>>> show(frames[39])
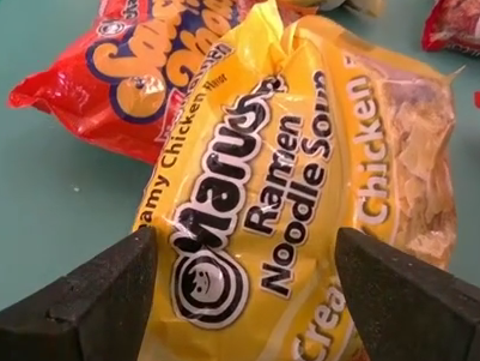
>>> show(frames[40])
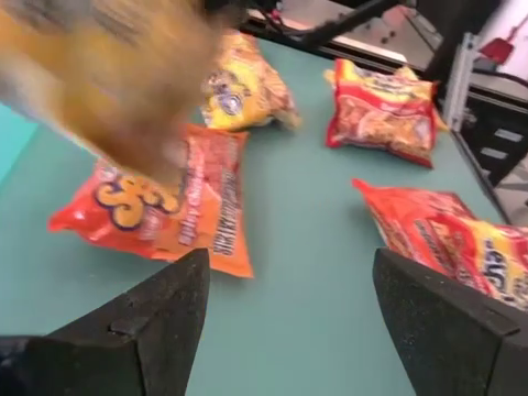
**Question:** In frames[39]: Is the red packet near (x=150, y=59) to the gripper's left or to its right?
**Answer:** left

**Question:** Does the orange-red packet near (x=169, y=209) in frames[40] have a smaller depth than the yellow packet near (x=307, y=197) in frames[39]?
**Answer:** no

